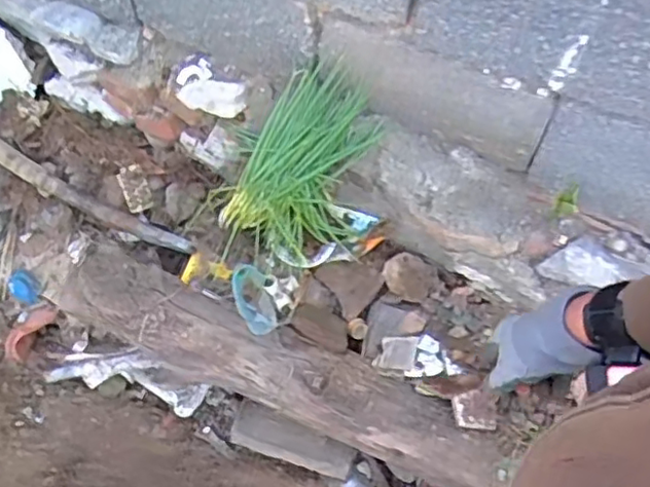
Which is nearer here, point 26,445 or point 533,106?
point 533,106

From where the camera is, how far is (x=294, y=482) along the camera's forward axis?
1304 mm

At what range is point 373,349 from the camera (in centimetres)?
118.1

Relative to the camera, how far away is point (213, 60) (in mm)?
1237

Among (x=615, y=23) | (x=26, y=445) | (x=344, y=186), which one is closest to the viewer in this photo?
(x=615, y=23)

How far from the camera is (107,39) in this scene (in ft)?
4.14

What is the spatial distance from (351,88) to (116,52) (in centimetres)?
48.7

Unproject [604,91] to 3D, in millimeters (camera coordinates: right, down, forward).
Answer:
(380, -207, 903)

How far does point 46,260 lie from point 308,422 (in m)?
0.71

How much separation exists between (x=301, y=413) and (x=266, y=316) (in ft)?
0.58

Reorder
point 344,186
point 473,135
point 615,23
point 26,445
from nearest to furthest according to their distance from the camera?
point 615,23, point 473,135, point 344,186, point 26,445

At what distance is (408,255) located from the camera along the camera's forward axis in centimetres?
116.8

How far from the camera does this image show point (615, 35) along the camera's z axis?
0.84 meters

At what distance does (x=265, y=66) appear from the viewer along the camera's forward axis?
3.868 feet

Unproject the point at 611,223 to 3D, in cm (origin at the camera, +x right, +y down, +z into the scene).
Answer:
(46.0, -3.2, 106.6)

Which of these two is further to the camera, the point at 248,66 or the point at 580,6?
the point at 248,66

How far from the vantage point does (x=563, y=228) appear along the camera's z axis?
110.5cm

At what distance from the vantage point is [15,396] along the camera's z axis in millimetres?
1376

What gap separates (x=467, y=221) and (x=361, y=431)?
0.40m

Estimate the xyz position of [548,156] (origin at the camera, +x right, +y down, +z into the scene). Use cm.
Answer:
(34.6, -13.5, 102.3)

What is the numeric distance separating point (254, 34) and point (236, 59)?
8.8cm

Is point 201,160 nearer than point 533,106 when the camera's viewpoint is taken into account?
No

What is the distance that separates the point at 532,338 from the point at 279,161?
0.60 m
